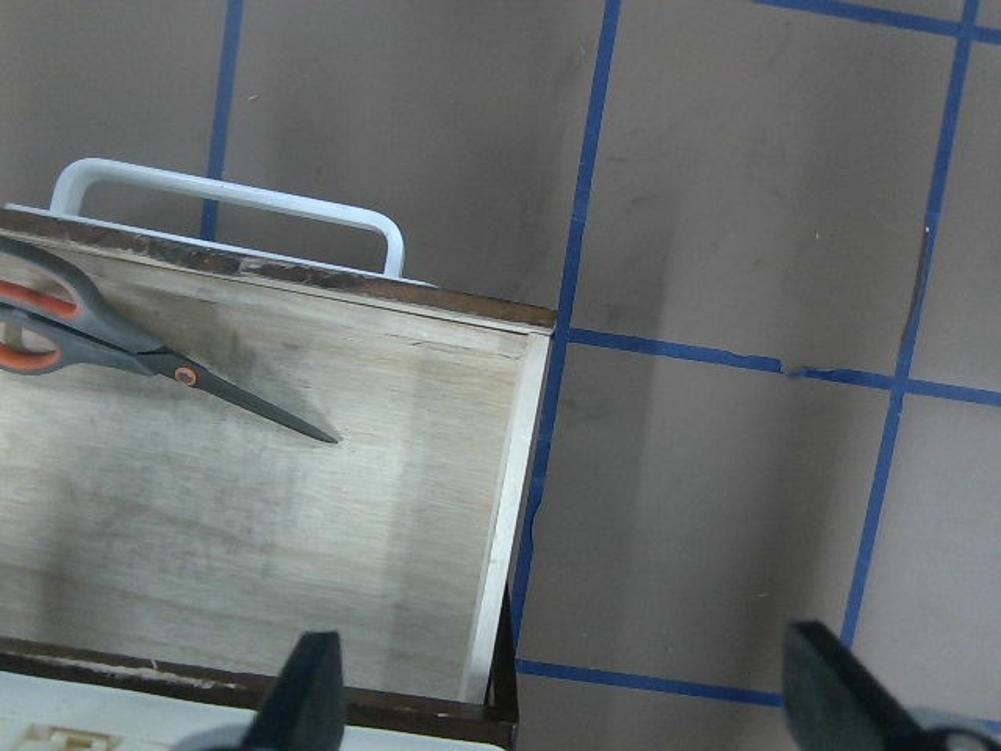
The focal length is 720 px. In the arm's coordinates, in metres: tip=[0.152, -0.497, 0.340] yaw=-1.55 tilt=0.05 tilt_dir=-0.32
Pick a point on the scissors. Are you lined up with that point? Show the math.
Scissors: pixel (85, 329)
Going straight down, the gripper lands at: (524, 484)
Offset right in the picture ≈ -0.205 m
Offset up in the picture ≈ 0.076 m
Picture right, in the arm's axes = (cos(yaw), sin(yaw)) = (cos(-1.55), sin(-1.55)) = (0.021, -1.000)
Picture up, in the arm's axes = (-sin(yaw), cos(yaw)) = (1.000, 0.021)
Move = offset right × picture right + offset up × picture up = -0.205 × (0.021, -1.000) + 0.076 × (1.000, 0.021) = (0.072, 0.207) m
New position = tip + move = (0.152, -0.497) + (0.072, 0.207) = (0.224, -0.290) m
Distance to move = √(0.072² + 0.207²) = 0.219 m
Lined up (within 0.02 m)? 0.219 ≥ 0.02, so no
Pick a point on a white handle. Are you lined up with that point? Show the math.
White handle: pixel (91, 171)
Going straight down, the gripper lands at: (524, 484)
Offset right in the picture ≈ -0.204 m
Offset up in the picture ≈ 0.152 m
Picture right, in the arm's axes = (cos(yaw), sin(yaw)) = (cos(-1.55), sin(-1.55)) = (0.021, -1.000)
Picture up, in the arm's axes = (-sin(yaw), cos(yaw)) = (1.000, 0.021)
Move = offset right × picture right + offset up × picture up = -0.204 × (0.021, -1.000) + 0.152 × (1.000, 0.021) = (0.148, 0.207) m
New position = tip + move = (0.152, -0.497) + (0.148, 0.207) = (0.300, -0.290) m
Distance to move = √(0.148² + 0.207²) = 0.254 m
Lined up (within 0.02 m)? 0.254 ≥ 0.02, so no
